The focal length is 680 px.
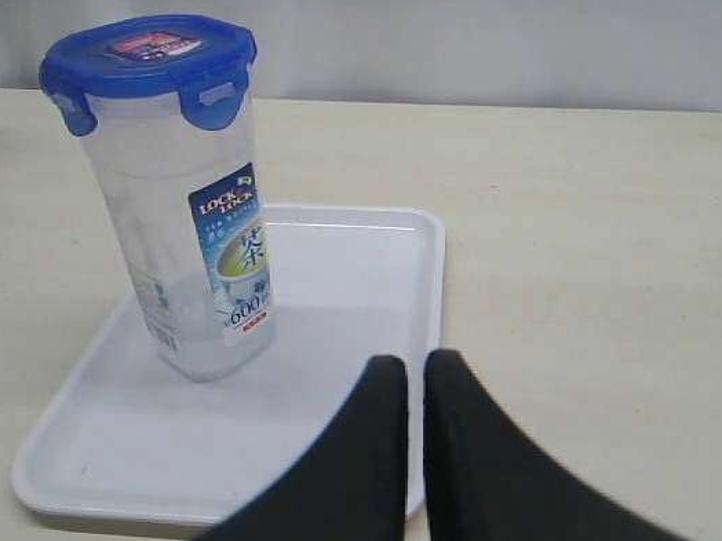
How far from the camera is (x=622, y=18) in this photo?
61.7 cm

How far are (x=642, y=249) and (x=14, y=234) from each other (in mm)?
465

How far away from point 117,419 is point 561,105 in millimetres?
522

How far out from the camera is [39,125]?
698 millimetres

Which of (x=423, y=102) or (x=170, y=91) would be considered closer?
(x=170, y=91)

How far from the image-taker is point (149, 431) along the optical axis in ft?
1.19

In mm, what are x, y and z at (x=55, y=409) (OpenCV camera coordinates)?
(-159, 72, 367)

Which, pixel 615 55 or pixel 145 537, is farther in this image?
pixel 615 55

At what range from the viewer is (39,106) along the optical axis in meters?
0.74

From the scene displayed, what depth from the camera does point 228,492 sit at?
331 millimetres

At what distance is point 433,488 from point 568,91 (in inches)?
25.24

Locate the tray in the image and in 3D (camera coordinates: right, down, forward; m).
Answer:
(350, 271), at (-0.007, 0.001, 0.469)

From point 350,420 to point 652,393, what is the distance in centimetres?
32.4

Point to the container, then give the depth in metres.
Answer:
(183, 258), 0.323 metres

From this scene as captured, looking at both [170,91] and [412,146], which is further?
[412,146]

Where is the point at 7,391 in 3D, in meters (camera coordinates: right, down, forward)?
(-0.196, 0.067, 0.393)

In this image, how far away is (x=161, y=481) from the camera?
337 mm

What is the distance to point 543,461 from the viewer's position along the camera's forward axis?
0.259ft

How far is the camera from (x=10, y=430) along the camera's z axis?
0.37 meters
